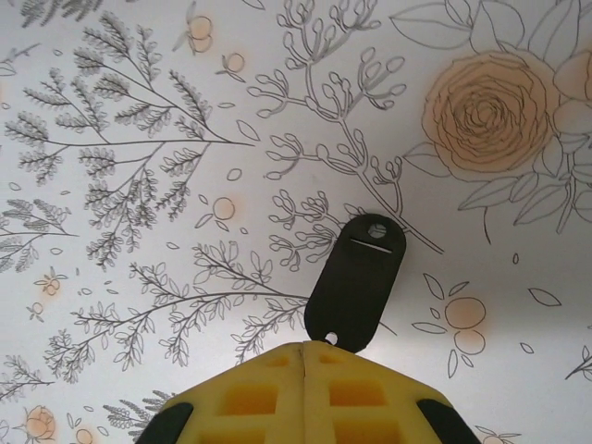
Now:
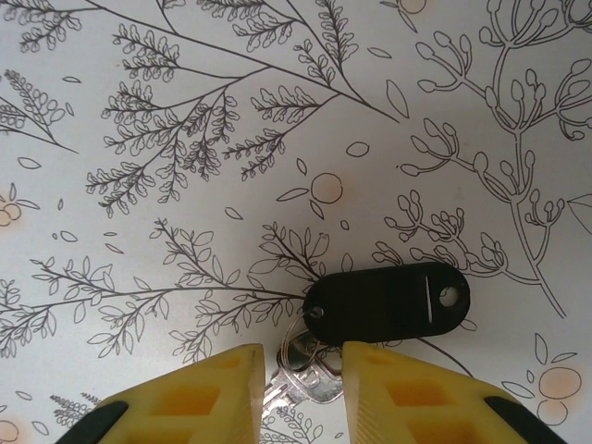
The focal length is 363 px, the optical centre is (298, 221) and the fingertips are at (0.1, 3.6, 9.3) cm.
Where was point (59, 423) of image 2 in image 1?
[112, 425]
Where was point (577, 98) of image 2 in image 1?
[375, 78]
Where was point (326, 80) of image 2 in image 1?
[199, 136]
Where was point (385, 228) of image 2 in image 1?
[272, 224]
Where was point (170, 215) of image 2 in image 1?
[137, 259]
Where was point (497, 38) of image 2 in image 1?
[299, 62]
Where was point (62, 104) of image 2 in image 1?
[64, 209]
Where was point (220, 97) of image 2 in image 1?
[143, 172]
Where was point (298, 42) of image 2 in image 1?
[175, 119]
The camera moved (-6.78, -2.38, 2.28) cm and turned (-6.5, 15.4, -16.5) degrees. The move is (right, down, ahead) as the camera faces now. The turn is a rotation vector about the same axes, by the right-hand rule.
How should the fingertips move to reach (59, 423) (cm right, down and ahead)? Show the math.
Same point in image 1: (112, 425)
Lens distortion: small
Without the rotation = (112, 425) rotated by (6.5, -15.4, 16.5) degrees = (-77, 327)
Parallax in x = -77 - 59 = -136 px
Pixels from centre = -77 - 298 = -375 px
Depth = (focal length * move right - pixels from centre * move ahead) / parallax = (363 * (-6.78) - (-375) * 2.28) / (-136) = (-2461.14 - (-855)) / (-136) = -1606.14 / (-136) = 11.8 cm
Right of the camera: about -7.9 cm
Down from the camera: about 6.7 cm
From the fingertips = (right, down, depth) - fingertips = (-7.9, 6.7, 11.8) - (0.1, 3.6, 9.3) = (-8.0, 3.1, 2.5) cm
Between the fingers? no
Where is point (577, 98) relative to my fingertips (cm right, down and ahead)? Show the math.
Same point in image 1: (375, 78)
Lens distortion: small
Without the rotation = (375, 78) rotated by (6.5, -15.4, 16.5) degrees = (323, 49)
Parallax in x = 323 - 577 = -254 px
Pixels from centre = 323 - 298 = 25 px
Depth = (focal length * move right - pixels from centre * move ahead) / parallax = (363 * (-6.78) - 25 * 2.28) / (-254) = (-2461.14 - 57) / (-254) = -2518.14 / (-254) = 9.9 cm
Right of the camera: about 7.8 cm
Down from the camera: about -3.4 cm
From the fingertips = (right, down, depth) - fingertips = (7.8, -3.4, 9.9) - (0.1, 3.6, 9.3) = (7.7, -7.0, 0.6) cm
Between the fingers? no
